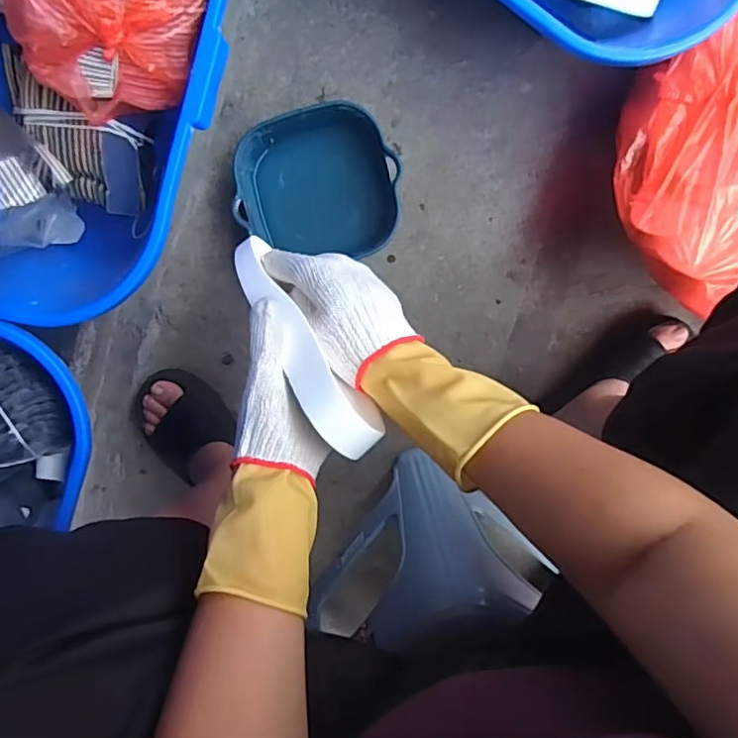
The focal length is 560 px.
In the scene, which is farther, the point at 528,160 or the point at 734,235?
the point at 528,160

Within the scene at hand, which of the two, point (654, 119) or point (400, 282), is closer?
point (654, 119)

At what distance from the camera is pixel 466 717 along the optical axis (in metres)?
0.317

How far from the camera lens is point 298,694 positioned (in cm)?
36.9

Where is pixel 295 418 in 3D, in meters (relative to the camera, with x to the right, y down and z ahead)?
(-0.060, 0.039, 0.441)

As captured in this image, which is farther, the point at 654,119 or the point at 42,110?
the point at 654,119

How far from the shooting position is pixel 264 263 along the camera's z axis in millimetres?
537

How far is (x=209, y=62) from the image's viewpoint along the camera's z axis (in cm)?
49.3

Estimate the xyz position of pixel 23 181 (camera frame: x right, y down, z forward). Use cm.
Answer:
(-33.8, -18.3, 51.4)

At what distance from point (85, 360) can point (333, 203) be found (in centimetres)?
39.0

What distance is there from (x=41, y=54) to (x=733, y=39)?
682 millimetres

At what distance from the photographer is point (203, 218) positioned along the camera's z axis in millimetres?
745

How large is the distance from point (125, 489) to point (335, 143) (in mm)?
565

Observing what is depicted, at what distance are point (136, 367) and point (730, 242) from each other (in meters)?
0.718

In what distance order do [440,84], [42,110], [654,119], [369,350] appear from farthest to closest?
[440,84], [654,119], [42,110], [369,350]

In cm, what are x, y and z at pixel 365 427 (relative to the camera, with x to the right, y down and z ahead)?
(-0.5, 4.5, 43.8)

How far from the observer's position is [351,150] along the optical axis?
69.9 cm

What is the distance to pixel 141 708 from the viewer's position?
348 mm

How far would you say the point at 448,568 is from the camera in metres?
0.551

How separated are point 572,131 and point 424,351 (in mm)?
464

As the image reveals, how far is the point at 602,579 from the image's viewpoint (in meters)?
0.327

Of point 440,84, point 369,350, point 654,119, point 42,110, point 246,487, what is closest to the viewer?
point 246,487

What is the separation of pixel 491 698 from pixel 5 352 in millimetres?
540
